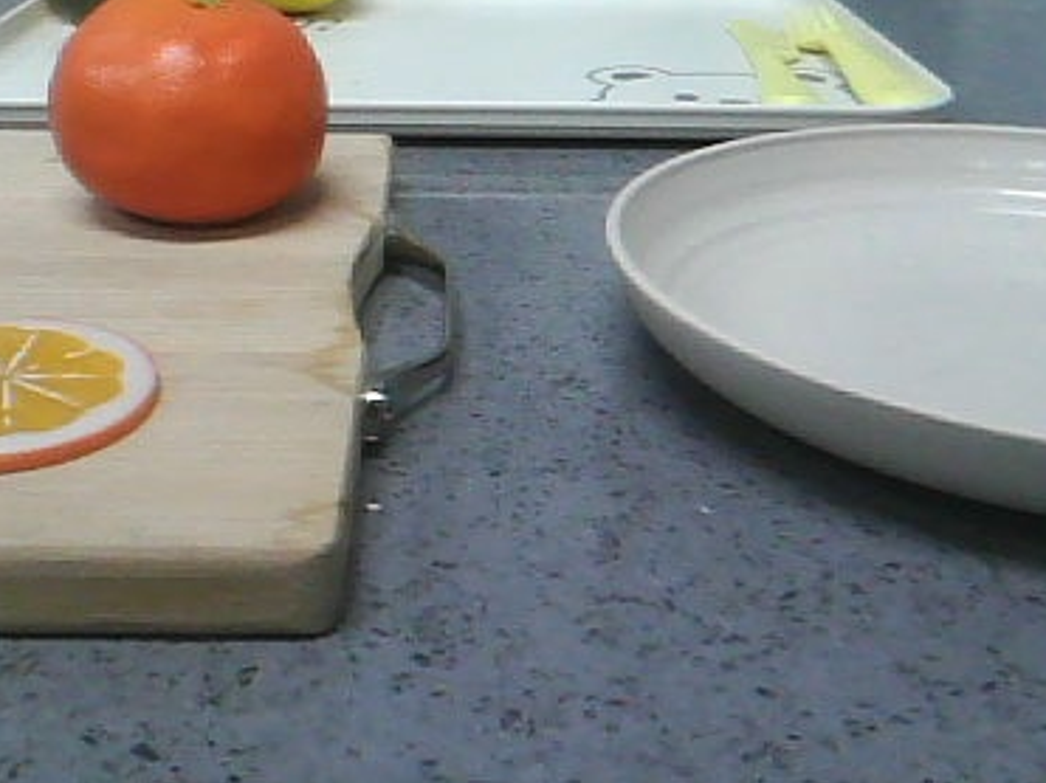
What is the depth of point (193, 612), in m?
0.22
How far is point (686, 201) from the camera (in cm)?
37.1
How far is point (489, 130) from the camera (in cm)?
48.1
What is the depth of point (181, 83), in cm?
32.8
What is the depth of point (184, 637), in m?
0.22
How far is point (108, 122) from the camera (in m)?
0.33
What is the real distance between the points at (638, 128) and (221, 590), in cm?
29.7
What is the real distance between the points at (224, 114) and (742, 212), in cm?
14.5
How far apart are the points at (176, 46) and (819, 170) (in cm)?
18.3
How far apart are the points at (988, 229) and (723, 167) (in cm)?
7.7
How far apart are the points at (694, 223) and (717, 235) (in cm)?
0.7
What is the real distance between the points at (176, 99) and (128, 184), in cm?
2.5
